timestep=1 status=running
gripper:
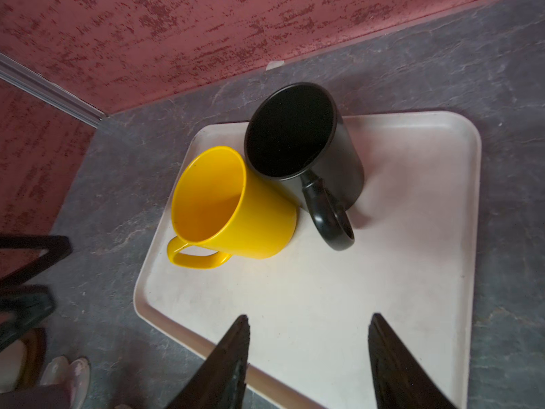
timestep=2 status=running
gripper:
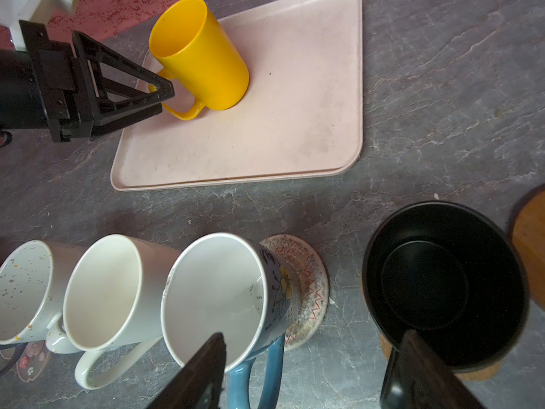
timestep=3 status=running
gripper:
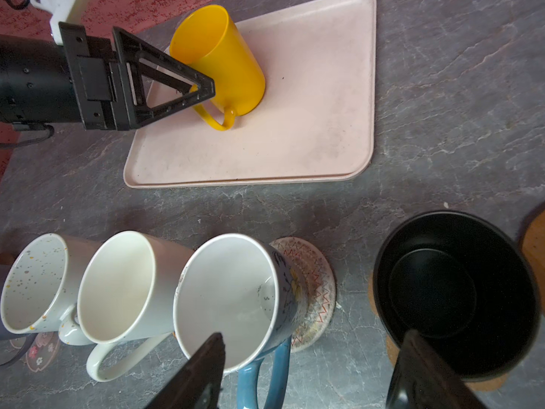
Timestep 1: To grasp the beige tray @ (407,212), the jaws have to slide right.
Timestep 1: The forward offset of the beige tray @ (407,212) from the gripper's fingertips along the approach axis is 4.8 in.
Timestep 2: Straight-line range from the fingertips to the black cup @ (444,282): 6.6 in.
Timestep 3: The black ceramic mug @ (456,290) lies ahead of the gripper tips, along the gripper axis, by 3.8 in.
